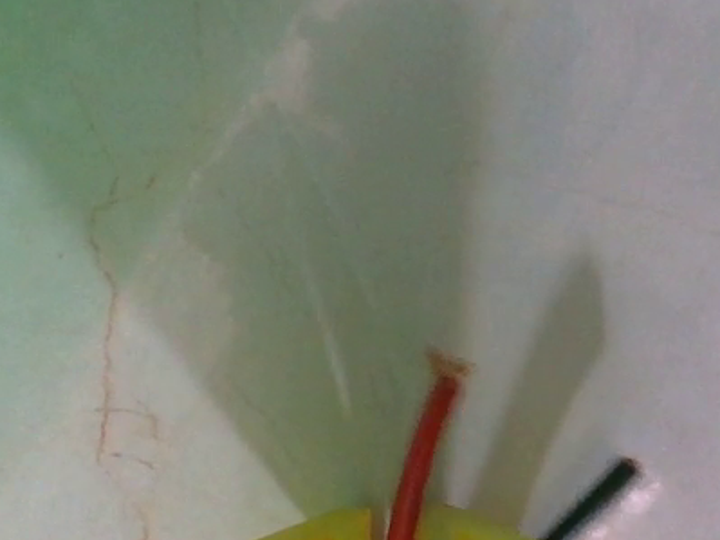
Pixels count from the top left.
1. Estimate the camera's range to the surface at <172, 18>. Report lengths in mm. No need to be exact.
77 millimetres
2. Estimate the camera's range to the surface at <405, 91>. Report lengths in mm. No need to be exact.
77 millimetres
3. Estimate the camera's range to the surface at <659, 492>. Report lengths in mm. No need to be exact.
86 millimetres
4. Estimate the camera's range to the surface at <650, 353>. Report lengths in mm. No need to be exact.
82 millimetres
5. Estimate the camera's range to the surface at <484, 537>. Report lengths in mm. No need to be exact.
80 millimetres
